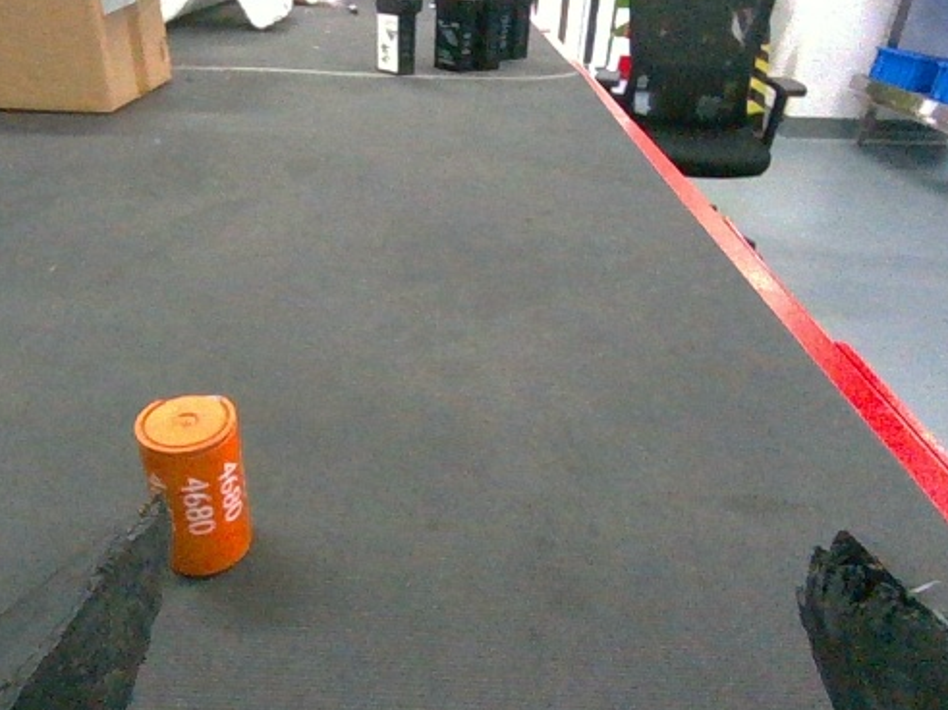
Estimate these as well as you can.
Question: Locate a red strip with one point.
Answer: (904, 444)

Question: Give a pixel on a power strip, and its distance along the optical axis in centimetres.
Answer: No power strip in this image.

